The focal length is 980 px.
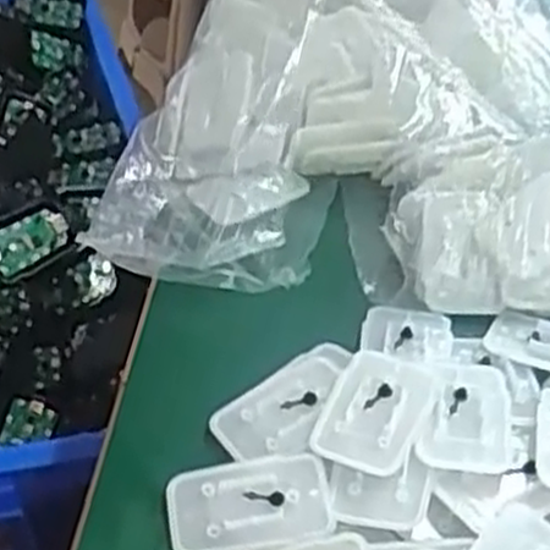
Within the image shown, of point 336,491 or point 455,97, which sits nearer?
point 336,491

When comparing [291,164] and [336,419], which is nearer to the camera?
[336,419]

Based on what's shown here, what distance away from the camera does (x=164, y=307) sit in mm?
528

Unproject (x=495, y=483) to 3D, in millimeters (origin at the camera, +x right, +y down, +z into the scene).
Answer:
(94, 89, 417)

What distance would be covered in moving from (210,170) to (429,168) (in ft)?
0.40

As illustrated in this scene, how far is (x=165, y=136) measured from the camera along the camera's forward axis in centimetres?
56.7

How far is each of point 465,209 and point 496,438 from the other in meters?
0.14

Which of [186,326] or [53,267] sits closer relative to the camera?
[186,326]

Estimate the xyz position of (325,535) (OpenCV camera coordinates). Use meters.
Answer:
(0.021, 0.107, 0.396)

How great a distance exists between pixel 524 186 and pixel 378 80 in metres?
0.12

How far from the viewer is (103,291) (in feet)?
2.24

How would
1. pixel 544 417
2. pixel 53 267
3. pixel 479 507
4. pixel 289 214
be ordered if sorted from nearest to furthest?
pixel 479 507 < pixel 544 417 < pixel 289 214 < pixel 53 267

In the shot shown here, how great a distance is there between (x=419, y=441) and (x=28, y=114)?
1.556ft

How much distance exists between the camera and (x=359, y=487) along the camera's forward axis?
417 mm

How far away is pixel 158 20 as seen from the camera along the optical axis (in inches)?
65.37

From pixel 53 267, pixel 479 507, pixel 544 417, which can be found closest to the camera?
pixel 479 507

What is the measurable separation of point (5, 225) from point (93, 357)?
0.11 m

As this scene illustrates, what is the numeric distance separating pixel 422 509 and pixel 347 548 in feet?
0.14

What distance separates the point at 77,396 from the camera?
0.67 meters

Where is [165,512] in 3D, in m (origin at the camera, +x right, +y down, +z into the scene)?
(-0.047, 0.102, 0.413)

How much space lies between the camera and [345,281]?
1.769 ft

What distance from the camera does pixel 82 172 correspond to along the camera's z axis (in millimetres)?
759

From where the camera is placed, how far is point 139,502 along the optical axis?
0.42 metres
